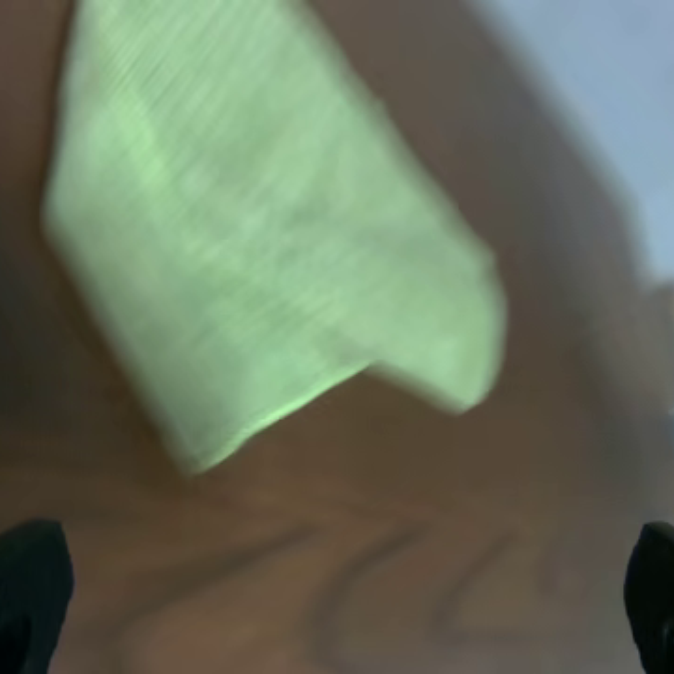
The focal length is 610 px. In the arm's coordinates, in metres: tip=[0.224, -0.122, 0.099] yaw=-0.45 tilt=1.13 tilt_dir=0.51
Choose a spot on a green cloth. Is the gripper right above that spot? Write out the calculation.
Green cloth: pixel (278, 263)
Going straight down, the gripper lands at: (19, 560)
Offset right in the image ≈ 0.084 m
Offset up in the image ≈ 0.125 m
Image right, in the arm's axes = (cos(yaw), sin(yaw)) = (cos(-0.45), sin(-0.45)) = (0.900, -0.435)
Image up, in the arm's axes = (-sin(yaw), cos(yaw)) = (0.435, 0.900)
Move = offset right × image right + offset up × image up = 0.084 × (0.900, -0.435) + 0.125 × (0.435, 0.900) = (0.130, 0.076) m
Goal = tip + move = (0.224, -0.122) + (0.130, 0.076) = (0.354, -0.046) m
Length of the move = √(0.130² + 0.076²) = 0.151 m
Lined up (within 0.02 m)? 0.151 ≥ 0.02, so no
